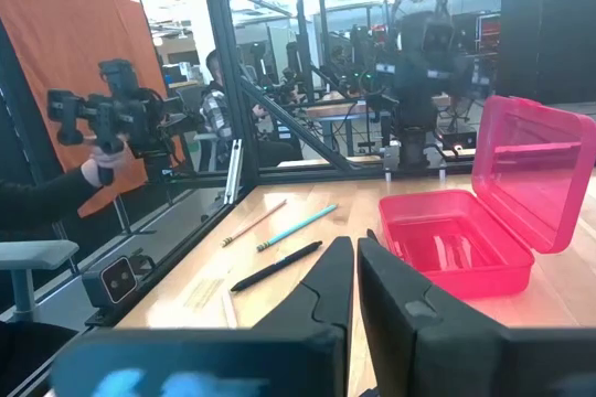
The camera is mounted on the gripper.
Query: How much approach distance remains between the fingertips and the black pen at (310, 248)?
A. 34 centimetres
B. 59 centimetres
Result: A.
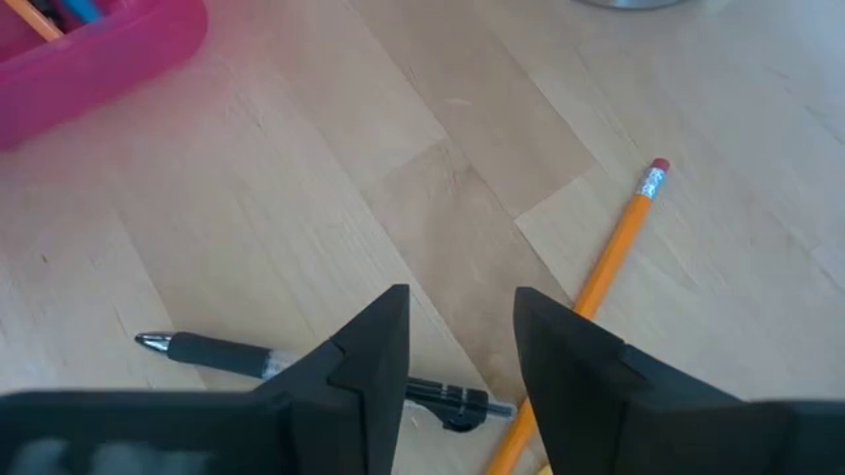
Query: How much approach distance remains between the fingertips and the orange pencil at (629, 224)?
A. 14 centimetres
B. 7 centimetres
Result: B.
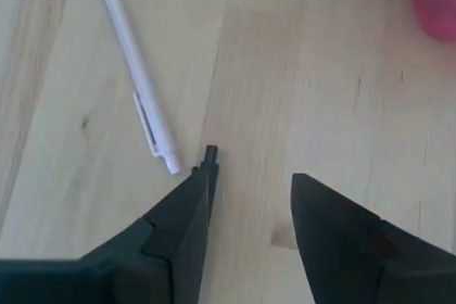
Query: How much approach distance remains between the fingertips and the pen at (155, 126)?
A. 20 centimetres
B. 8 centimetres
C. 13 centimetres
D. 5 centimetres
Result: B.
